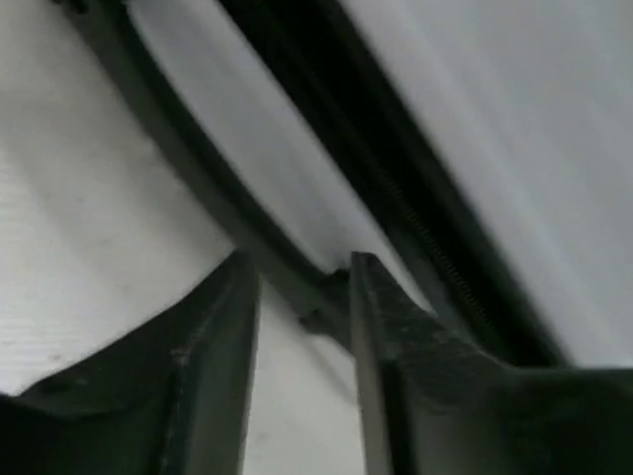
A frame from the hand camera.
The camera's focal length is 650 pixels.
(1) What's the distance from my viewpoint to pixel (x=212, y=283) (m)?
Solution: 0.119 m
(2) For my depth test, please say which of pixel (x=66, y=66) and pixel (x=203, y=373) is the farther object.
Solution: Pixel (x=66, y=66)
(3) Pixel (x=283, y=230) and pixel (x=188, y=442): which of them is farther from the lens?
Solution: Pixel (x=283, y=230)
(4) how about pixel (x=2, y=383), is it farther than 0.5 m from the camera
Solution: No
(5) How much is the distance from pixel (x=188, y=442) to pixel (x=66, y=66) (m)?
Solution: 0.224 m
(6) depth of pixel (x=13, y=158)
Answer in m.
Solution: 0.243 m
